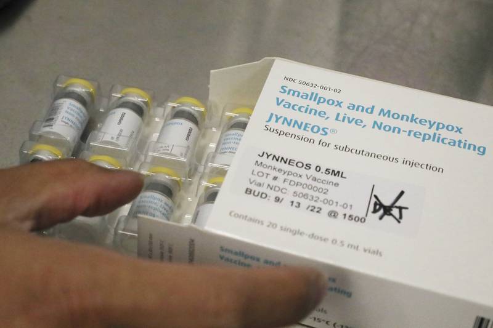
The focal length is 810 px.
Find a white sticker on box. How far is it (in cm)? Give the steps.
Pixel: (330, 192)
Endpoints: (239, 170), (420, 215)
Apparent span = sqrt((420 - 239)^2 + (215 - 170)^2) = 187 px
True span: about 6.4 cm
Depth = focal length * true span / apparent span = 810 * 6.4 / 187 = 27.7 cm
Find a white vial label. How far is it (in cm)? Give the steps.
Pixel: (66, 119)
Endpoints: (44, 119), (88, 119)
Apparent span = 88 - 44 = 44 px
True span: about 1.8 cm
Depth = focal length * true span / apparent span = 810 * 1.8 / 44 = 33.1 cm
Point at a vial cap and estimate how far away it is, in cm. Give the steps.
Pixel: (166, 173)
Endpoints: (151, 167), (180, 179)
Apparent span = sqrt((180 - 151)^2 + (179 - 167)^2) = 31 px
True span: about 1.2 cm
Depth = focal length * true span / apparent span = 810 * 1.2 / 31 = 31.4 cm
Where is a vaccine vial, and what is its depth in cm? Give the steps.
Pixel: (66, 116)
Endpoints: (41, 160), (87, 80)
Apparent span = sqrt((87 - 41)^2 + (160 - 80)^2) = 92 px
True span: about 3.9 cm
Depth = focal length * true span / apparent span = 810 * 3.9 / 92 = 34.3 cm
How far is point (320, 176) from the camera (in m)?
0.284
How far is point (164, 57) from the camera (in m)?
0.416
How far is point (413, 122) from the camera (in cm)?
29.9
